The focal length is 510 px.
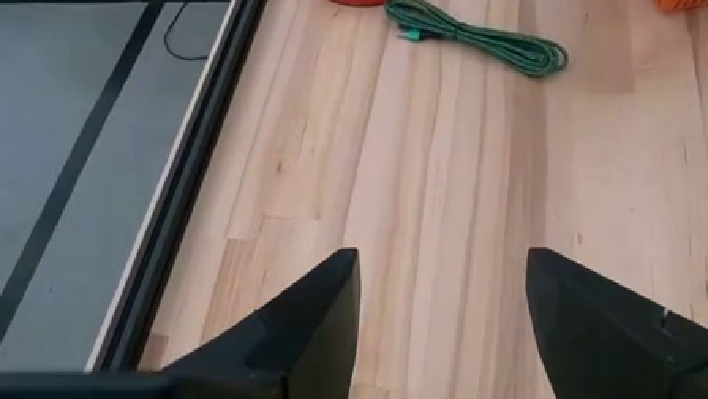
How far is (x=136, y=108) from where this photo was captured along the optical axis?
1.722m

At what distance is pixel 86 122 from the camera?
175.0 cm

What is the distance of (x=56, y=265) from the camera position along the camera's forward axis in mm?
1524

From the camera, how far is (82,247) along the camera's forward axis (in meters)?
1.527

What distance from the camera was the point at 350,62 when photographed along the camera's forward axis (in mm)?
459

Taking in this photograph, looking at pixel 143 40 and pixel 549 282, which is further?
pixel 143 40

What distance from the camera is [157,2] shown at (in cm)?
195.0

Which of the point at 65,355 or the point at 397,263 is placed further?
the point at 65,355

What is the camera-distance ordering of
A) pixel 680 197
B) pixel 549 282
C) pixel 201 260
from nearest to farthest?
1. pixel 549 282
2. pixel 680 197
3. pixel 201 260

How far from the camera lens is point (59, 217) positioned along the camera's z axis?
159.8cm

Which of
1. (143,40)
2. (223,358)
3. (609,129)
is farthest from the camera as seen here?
(143,40)

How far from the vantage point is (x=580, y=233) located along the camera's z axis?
0.341 m

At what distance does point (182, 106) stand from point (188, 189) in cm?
134.4

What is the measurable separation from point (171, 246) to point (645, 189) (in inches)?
14.02

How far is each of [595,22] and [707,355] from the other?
0.427 m

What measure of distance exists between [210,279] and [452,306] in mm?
182

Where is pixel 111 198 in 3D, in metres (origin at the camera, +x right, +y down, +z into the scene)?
(-0.714, -0.003, 1.581)

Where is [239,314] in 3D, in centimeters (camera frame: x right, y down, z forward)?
(-8.1, 8.2, 37.8)

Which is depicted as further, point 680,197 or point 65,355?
point 65,355

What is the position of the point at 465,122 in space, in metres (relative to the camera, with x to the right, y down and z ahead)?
(0.090, -0.061, 0.402)

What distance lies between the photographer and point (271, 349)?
0.219ft

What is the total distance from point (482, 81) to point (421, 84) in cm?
5.2

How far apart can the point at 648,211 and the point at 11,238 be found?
5.767 feet
